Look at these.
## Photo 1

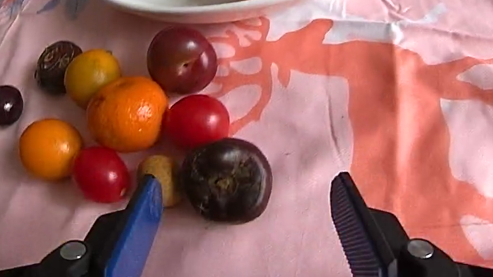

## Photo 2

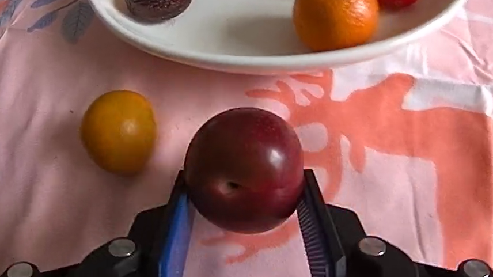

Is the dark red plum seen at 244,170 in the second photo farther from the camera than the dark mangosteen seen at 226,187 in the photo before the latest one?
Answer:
No
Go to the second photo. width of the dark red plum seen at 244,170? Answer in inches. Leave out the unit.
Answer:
1.5
